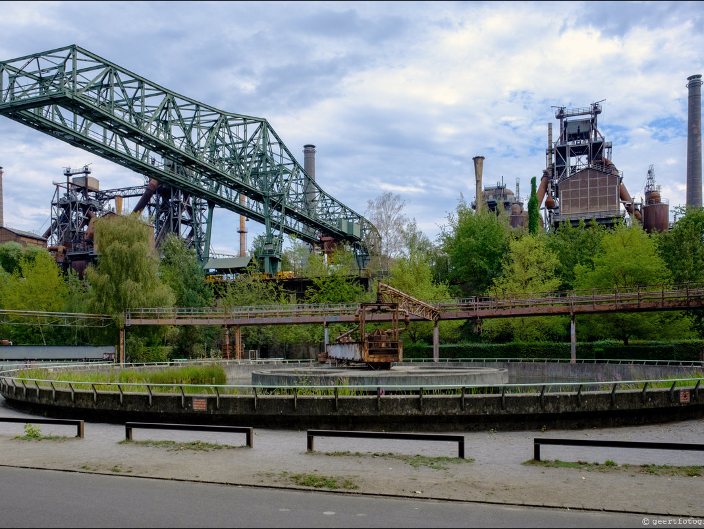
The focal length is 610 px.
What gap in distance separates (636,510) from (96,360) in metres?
39.8

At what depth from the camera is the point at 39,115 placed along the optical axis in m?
50.9

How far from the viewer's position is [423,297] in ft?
174

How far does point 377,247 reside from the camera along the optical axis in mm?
79913

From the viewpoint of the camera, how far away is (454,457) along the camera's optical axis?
40.2ft

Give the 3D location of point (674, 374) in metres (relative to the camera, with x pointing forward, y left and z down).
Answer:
(27.33, -14.59, 4.96)

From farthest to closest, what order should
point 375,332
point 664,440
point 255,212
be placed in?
point 255,212, point 375,332, point 664,440

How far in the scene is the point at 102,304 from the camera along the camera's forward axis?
46.0 meters

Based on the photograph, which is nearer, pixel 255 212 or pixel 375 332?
pixel 375 332

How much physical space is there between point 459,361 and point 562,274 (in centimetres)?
2240

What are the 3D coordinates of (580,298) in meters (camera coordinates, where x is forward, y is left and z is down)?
(41.44, -15.64, 2.32)

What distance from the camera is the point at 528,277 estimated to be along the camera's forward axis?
53187 millimetres

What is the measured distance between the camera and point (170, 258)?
2607 inches

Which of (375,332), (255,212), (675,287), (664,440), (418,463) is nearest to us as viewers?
(418,463)

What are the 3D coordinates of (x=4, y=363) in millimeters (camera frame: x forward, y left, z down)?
(35888, 20443, 5791)

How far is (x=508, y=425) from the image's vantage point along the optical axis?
16.7 metres

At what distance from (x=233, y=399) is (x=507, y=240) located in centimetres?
4958

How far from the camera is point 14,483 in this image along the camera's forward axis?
989 centimetres

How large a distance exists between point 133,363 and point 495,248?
39726 mm

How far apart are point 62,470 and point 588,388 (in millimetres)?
22427

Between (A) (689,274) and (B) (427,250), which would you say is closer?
(A) (689,274)

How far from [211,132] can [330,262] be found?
71.7ft

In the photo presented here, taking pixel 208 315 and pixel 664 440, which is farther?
pixel 208 315
